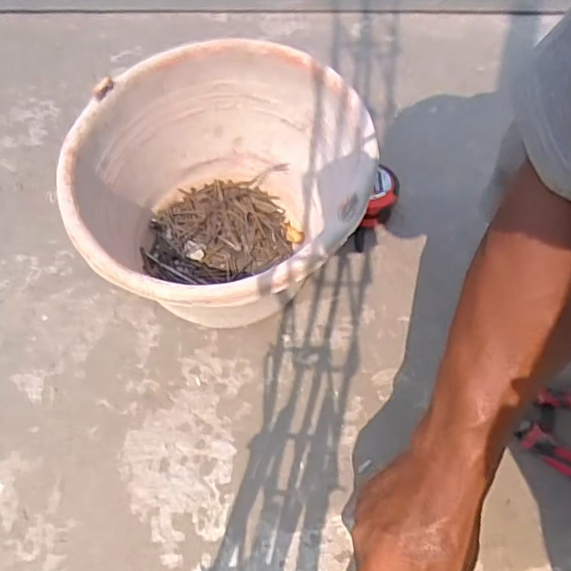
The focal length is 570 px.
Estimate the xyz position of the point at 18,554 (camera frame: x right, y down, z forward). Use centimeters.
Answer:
(-24.4, 24.5, 52.0)

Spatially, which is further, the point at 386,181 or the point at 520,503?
the point at 386,181

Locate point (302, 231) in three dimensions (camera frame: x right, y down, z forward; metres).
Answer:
(0.019, -0.063, 0.668)

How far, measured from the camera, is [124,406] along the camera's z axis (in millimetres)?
587

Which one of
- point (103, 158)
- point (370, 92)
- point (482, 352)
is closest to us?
point (482, 352)

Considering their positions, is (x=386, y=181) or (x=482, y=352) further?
(x=386, y=181)

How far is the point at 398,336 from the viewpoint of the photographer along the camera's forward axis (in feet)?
2.109

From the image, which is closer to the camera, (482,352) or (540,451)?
(482,352)

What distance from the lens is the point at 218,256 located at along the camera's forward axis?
651 mm

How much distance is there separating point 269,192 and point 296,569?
39.3 centimetres

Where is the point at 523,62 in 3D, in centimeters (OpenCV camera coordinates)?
(35.0, -33.1, 86.1)

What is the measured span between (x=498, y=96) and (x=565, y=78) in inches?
20.72

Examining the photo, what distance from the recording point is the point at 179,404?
1.939ft

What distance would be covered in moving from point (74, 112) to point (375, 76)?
426 mm

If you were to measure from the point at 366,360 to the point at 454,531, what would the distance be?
24.3 cm

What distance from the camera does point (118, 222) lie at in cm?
57.4

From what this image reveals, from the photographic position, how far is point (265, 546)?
0.537 meters

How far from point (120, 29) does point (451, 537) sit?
2.536 feet

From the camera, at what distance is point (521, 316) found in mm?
369

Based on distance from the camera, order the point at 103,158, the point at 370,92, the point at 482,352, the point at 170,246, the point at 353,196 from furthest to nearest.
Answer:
the point at 370,92 → the point at 170,246 → the point at 103,158 → the point at 353,196 → the point at 482,352

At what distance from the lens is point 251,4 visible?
84.2 centimetres

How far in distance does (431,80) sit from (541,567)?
0.593m

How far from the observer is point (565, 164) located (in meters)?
0.323
